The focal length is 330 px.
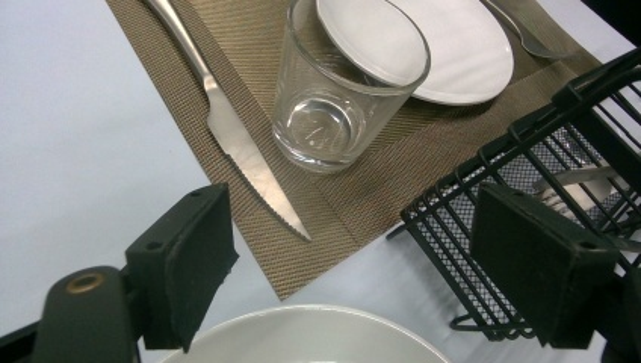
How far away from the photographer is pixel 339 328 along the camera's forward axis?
155mm

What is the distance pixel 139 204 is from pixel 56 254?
4.2cm

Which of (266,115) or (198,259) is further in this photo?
(266,115)

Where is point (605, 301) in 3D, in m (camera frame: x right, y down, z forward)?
(0.056, 0.024, 0.064)

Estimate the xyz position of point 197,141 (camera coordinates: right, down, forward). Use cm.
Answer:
(-7.6, -2.5, 20.3)

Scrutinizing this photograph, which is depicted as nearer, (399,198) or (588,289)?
(588,289)

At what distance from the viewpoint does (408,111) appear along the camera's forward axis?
26.6 centimetres

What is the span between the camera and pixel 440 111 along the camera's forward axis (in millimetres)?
276

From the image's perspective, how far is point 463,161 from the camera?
0.256 metres

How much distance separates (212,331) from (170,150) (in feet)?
0.361

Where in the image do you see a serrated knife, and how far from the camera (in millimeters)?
(242, 142), 207 millimeters

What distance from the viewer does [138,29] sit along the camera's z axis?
0.232 metres

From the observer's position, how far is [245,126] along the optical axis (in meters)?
0.218

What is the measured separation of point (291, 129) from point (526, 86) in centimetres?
27.1

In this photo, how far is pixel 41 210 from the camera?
16.3cm

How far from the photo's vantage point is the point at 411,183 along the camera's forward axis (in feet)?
0.763

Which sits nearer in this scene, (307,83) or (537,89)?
(307,83)

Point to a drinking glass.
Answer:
(343,91)

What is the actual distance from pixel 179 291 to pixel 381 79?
157 mm
